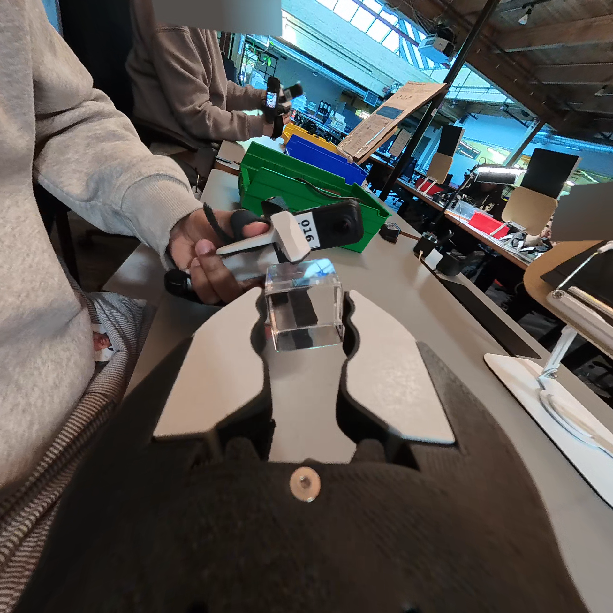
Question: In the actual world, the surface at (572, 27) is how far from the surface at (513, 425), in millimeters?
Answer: 6642

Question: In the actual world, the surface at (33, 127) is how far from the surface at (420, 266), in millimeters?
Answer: 714

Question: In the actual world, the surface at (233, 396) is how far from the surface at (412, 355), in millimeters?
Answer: 60

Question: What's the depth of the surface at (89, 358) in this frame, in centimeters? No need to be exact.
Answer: 24

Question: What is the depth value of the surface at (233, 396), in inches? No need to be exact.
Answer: 3

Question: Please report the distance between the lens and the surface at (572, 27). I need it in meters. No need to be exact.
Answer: 3.81

